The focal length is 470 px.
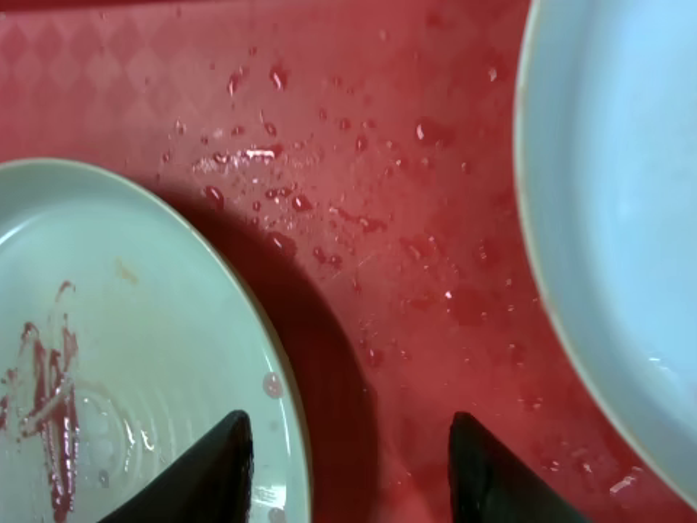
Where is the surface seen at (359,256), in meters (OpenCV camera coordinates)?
(0.003, -0.001, 0.130)

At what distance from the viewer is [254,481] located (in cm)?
14.1

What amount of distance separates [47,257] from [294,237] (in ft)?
0.307

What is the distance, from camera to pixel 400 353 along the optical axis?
0.127 m

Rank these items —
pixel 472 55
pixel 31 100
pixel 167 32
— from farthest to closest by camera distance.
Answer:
pixel 31 100, pixel 167 32, pixel 472 55

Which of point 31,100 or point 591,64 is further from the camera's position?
point 31,100

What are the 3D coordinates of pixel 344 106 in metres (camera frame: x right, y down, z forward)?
(-0.001, -0.043, 0.131)

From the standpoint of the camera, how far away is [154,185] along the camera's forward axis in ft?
0.502

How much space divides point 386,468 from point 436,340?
38 mm

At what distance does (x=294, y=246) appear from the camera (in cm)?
13.7

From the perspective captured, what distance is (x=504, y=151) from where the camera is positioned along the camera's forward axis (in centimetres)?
11.7

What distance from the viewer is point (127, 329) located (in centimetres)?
15.4

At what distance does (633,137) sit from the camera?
0.095m

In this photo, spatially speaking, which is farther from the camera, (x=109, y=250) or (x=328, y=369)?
(x=109, y=250)

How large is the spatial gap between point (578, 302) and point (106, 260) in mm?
141

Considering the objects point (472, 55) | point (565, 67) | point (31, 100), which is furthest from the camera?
point (31, 100)

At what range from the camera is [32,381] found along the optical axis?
0.170 metres

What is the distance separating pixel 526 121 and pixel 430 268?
4.6 cm

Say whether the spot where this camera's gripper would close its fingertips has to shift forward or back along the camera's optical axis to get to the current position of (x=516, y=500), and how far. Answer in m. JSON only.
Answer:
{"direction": "back", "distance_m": 0.034}

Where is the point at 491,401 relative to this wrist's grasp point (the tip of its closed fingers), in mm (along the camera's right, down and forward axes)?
(36, 1, 24)

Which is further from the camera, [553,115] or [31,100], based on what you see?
[31,100]

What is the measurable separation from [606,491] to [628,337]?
4.1cm

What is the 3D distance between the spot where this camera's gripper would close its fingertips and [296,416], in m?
0.038

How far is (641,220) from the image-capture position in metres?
0.098

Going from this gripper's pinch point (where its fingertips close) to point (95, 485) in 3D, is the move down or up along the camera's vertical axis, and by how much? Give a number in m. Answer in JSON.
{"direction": "down", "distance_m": 0.043}

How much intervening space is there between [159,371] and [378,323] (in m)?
0.074

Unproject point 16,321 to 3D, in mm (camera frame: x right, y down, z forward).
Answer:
(-121, 22, 171)
